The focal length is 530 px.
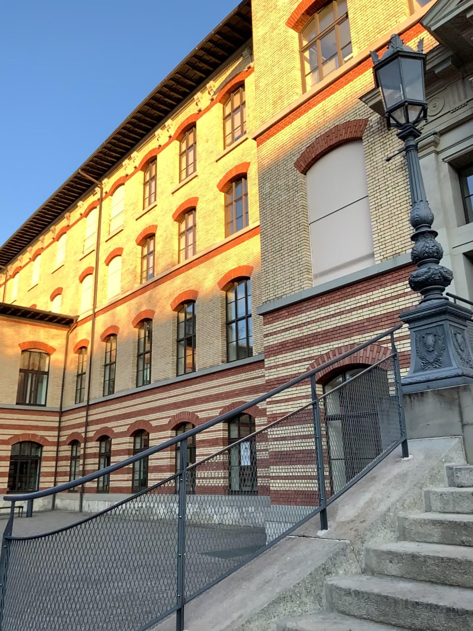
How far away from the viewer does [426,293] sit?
486 centimetres

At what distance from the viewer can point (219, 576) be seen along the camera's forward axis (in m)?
2.93

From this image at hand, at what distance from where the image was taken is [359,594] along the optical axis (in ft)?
8.59

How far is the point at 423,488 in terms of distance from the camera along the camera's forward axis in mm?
3531

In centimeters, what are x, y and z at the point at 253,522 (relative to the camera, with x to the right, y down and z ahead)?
(10, 121, 297)

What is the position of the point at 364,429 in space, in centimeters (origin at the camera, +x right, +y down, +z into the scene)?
(90, 84, 366)

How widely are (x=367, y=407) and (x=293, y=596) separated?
1430mm

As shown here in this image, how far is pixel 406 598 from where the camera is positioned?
2.47m

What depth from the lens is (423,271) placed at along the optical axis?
490 centimetres

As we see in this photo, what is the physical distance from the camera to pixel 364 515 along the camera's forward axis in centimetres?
326

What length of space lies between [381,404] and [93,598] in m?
2.34

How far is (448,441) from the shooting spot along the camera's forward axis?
13.3 ft

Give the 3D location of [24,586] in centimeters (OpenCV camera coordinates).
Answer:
(-108, 142, 268)

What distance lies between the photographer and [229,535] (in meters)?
2.89
